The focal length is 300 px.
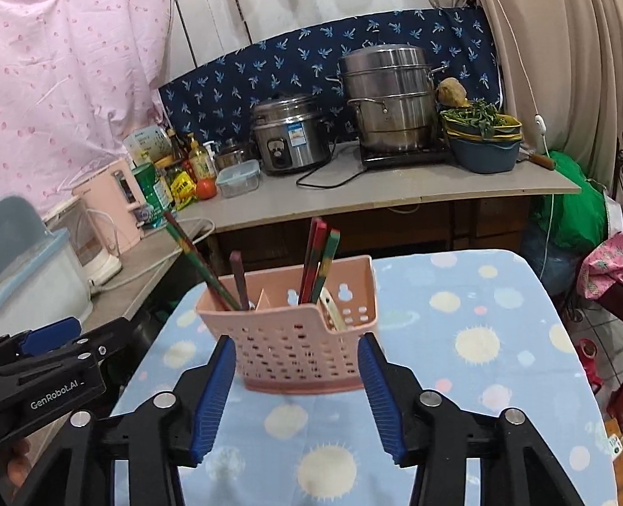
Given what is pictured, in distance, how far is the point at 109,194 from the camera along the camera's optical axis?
26.47 inches

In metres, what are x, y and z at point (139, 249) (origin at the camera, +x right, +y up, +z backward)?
(-0.466, 0.015, -0.719)

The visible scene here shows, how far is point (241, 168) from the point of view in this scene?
995 mm

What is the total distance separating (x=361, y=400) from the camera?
31.4 cm

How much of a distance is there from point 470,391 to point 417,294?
185 millimetres

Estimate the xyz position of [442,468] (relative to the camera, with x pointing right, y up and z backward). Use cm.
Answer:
(3.1, -4.8, -5.0)

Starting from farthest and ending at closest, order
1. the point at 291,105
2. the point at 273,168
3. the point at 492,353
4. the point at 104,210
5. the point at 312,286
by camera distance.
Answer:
the point at 273,168 → the point at 291,105 → the point at 104,210 → the point at 492,353 → the point at 312,286

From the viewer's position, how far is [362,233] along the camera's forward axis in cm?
83.4

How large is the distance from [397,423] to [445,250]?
92.1 centimetres

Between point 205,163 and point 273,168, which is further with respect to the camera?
point 205,163

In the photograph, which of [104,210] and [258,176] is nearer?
[104,210]

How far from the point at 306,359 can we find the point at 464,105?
37.21 inches

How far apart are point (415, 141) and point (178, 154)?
920mm

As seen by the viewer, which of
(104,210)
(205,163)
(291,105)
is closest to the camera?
(104,210)

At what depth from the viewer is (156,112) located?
3.738ft

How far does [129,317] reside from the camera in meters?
0.478

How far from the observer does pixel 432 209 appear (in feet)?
2.583

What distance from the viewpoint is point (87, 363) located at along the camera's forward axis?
4.21 inches

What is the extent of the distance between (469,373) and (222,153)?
1135mm

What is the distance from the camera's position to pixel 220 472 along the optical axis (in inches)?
10.33

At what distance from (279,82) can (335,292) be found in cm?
105.8

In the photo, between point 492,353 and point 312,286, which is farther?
point 492,353

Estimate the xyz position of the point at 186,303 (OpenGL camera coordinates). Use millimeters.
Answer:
(-259, -104, -577)
